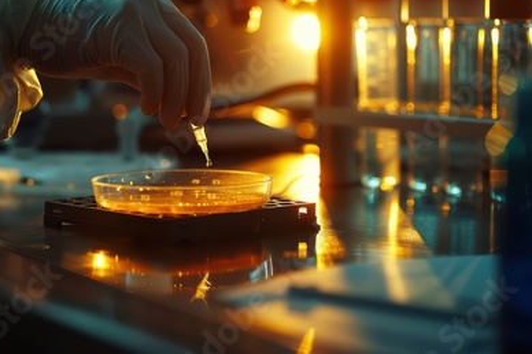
1. Check the length of the petri dish near 183,191. Reply in plain English.
Roughly 8.8 centimeters.
2. Quick question, how long is the test tube rack near 184,224? Reply in plain English.
around 13.6 centimeters
